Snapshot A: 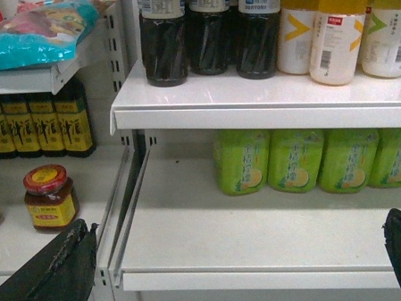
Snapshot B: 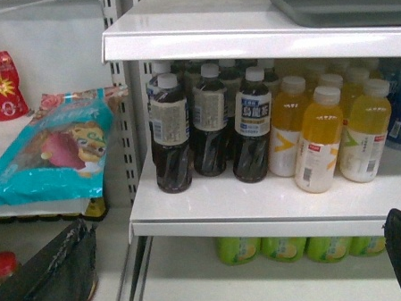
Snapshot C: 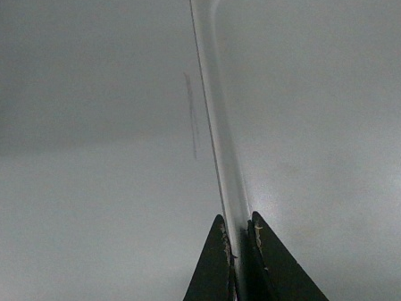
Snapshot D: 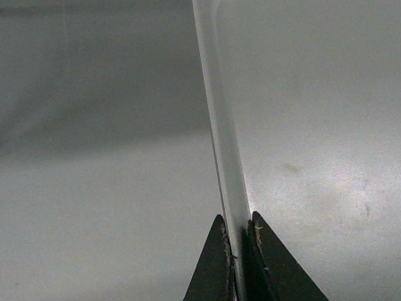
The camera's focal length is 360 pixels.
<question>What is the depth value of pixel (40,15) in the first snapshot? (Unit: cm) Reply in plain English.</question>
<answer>Relative to the camera, pixel (40,15) in the first snapshot sits at a depth of 52.3cm.</answer>
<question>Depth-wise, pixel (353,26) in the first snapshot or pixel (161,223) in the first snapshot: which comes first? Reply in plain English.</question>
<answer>Measured from the camera, the closer of pixel (353,26) in the first snapshot and pixel (161,223) in the first snapshot is pixel (353,26) in the first snapshot.</answer>
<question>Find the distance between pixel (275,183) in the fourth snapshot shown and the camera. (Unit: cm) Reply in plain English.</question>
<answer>From the lens, pixel (275,183) in the fourth snapshot shown is about 11.0cm away.</answer>
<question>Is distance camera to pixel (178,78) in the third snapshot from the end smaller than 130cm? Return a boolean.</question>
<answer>True</answer>
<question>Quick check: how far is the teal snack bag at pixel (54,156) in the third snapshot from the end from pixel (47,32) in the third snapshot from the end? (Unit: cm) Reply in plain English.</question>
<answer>The straight-line distance between the teal snack bag at pixel (54,156) in the third snapshot from the end and pixel (47,32) in the third snapshot from the end is 33.8cm.</answer>
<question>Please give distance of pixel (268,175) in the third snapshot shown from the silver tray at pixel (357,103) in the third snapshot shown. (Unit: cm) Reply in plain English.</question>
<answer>The actual distance between pixel (268,175) in the third snapshot shown and the silver tray at pixel (357,103) in the third snapshot shown is close to 4.3cm.</answer>
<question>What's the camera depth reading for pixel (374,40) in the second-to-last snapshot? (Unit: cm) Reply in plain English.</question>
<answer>Pixel (374,40) in the second-to-last snapshot lies at roughly 13.7cm from the camera.</answer>
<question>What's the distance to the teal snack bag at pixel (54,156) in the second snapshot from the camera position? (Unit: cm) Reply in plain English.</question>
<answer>The camera sees the teal snack bag at pixel (54,156) in the second snapshot at a depth of 57.6cm.</answer>
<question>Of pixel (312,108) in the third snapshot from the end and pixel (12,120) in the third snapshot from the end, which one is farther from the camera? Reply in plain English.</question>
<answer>Looking at pixel (12,120) in the third snapshot from the end and pixel (312,108) in the third snapshot from the end, the one further back is pixel (12,120) in the third snapshot from the end.</answer>
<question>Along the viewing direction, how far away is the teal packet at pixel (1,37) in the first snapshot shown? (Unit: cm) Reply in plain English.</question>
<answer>The teal packet at pixel (1,37) in the first snapshot shown has a depth from the camera of 43.6cm.</answer>
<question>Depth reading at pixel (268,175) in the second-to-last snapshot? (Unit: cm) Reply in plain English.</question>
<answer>Seen from the camera, pixel (268,175) in the second-to-last snapshot lies at a depth of 11.2cm.</answer>
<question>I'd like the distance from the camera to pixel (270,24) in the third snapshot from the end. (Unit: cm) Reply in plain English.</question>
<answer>The image puts pixel (270,24) in the third snapshot from the end at a depth of 46.5cm.</answer>
